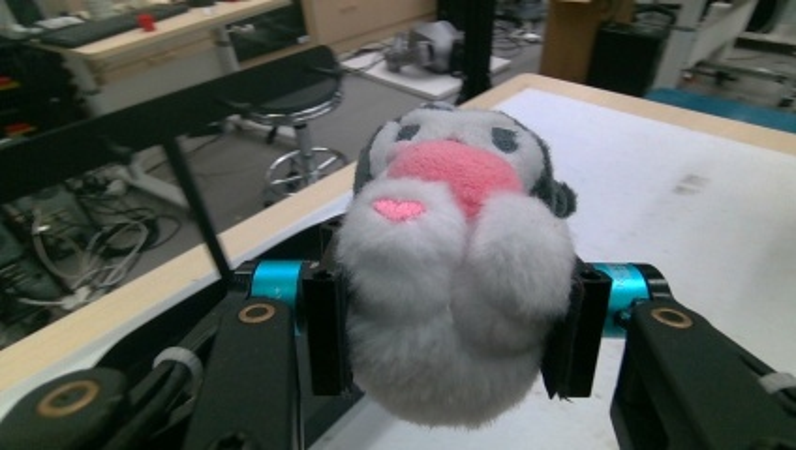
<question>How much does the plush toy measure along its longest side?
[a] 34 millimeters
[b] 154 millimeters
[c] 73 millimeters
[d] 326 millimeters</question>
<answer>c</answer>
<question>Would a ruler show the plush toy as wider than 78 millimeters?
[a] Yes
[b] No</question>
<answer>b</answer>
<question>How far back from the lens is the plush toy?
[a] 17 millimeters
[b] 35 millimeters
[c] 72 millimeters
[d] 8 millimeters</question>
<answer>c</answer>
